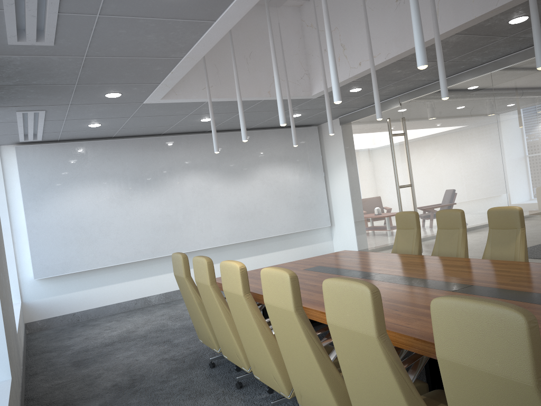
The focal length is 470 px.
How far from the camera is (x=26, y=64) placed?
4.60 m

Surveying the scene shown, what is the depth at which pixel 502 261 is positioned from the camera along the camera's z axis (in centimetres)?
486

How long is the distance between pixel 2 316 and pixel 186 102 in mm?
4106

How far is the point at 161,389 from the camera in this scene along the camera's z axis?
503 cm

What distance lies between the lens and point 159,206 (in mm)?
9664

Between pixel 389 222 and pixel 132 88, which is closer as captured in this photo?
pixel 132 88

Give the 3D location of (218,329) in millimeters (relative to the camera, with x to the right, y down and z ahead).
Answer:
(-525, 1272, 4730)

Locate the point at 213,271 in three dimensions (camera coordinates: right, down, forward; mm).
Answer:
(-538, 648, 4441)

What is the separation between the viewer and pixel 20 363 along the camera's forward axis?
5.81m

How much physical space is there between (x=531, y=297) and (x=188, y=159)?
7683 mm

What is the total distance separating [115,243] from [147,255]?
682 millimetres

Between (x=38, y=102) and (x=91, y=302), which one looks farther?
(x=91, y=302)

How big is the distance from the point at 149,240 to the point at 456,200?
593 centimetres

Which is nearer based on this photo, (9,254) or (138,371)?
(138,371)

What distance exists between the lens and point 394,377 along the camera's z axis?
229 cm

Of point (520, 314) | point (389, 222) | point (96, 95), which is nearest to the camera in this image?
point (520, 314)

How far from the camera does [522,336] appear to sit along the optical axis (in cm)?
158

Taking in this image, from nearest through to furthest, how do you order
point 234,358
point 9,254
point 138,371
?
point 234,358 < point 138,371 < point 9,254

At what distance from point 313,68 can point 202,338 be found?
471cm

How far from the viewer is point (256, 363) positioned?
4096 millimetres

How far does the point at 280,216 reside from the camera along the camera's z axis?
10938mm

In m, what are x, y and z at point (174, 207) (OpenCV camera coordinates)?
(-2.02, 0.09, 9.80)

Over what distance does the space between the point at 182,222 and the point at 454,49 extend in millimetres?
6130
